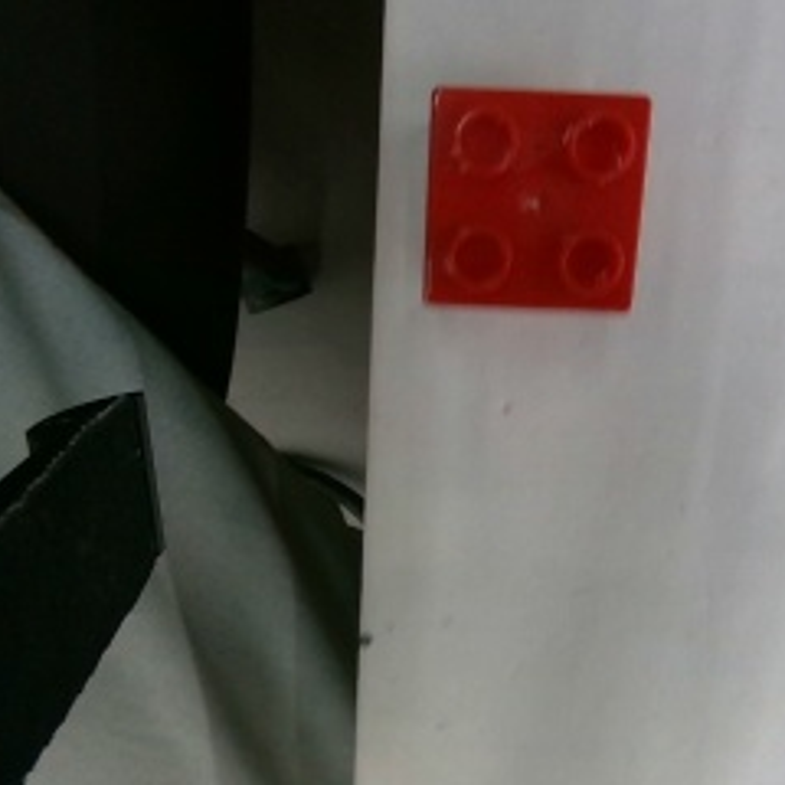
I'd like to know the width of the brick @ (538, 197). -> approximately 3.0 centimetres
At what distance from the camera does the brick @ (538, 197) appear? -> approximately 10.1 centimetres
